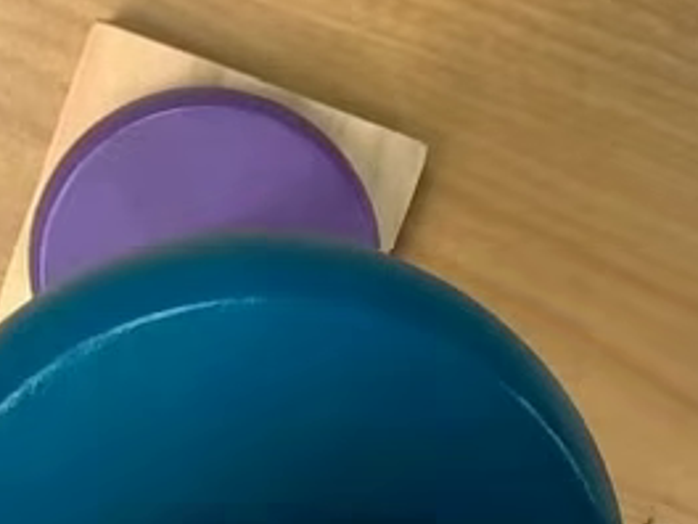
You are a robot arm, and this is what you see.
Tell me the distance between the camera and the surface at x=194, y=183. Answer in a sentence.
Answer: From the lens, the surface at x=194, y=183 is about 21.5 cm away.
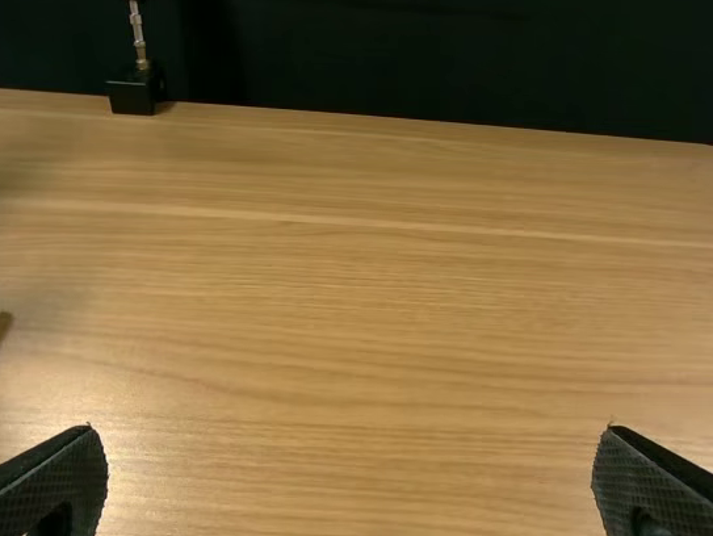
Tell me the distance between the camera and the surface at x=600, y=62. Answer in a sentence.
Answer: From the lens, the surface at x=600, y=62 is about 69.2 cm away.
